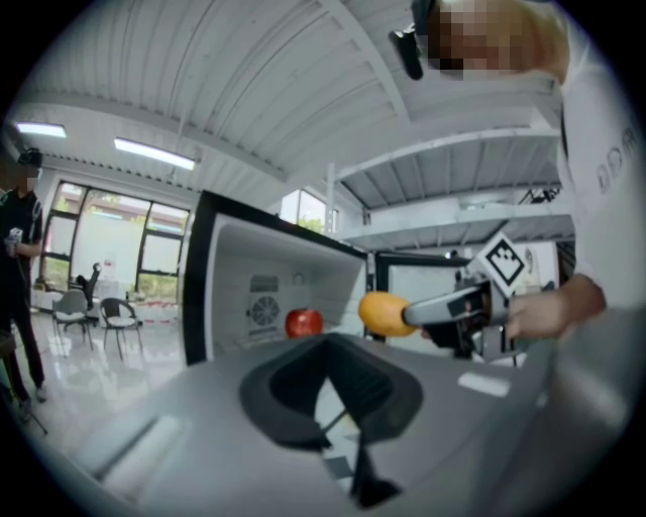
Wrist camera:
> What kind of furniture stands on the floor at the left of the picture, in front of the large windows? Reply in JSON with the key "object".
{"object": "chairs"}
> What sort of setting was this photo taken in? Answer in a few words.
Indoors, in a large white-ceilinged workspace
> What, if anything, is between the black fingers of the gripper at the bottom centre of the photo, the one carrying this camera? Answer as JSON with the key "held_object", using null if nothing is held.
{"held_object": null}
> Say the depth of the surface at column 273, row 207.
160.8 in
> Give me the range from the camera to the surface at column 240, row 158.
67.1 in
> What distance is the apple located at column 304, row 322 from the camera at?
10.7 in
